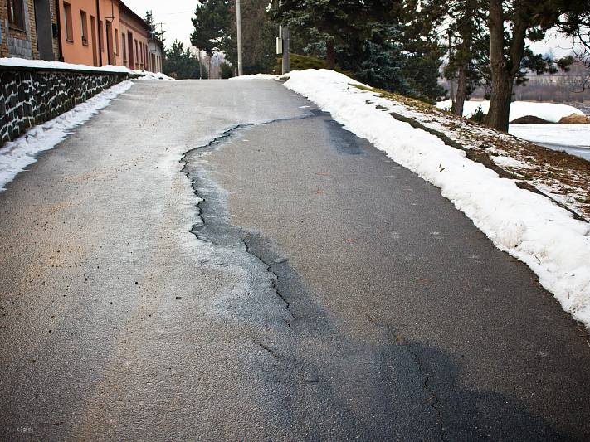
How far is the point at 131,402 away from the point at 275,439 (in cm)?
71

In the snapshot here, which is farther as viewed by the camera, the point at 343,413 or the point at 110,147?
the point at 110,147

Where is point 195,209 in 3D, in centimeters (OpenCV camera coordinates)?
(-97, -11, 560)

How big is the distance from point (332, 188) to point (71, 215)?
110 inches

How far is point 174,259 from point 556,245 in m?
2.91

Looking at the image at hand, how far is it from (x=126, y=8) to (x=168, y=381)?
3491 centimetres

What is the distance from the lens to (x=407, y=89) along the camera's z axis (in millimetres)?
26393

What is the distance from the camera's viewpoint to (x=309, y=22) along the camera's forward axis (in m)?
21.7

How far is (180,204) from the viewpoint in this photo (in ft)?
18.9

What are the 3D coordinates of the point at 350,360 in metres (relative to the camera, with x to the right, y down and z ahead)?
(0.29, 0.73, 2.99)

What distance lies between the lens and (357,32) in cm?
2228

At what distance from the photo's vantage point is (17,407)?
2.57 m

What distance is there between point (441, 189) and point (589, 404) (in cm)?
409

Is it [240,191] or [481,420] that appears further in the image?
[240,191]

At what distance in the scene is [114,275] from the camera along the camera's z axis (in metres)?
4.06

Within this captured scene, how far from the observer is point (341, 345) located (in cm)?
314

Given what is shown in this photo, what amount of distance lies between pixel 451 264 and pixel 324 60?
24.1 meters

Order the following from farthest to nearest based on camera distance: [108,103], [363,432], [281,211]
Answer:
[108,103]
[281,211]
[363,432]

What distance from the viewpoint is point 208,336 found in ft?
10.6

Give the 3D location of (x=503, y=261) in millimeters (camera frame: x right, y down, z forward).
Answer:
(1623, 317, 4452)

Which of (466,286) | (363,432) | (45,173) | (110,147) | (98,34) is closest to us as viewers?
(363,432)

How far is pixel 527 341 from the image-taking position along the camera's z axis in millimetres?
3248

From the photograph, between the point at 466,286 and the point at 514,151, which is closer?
the point at 466,286
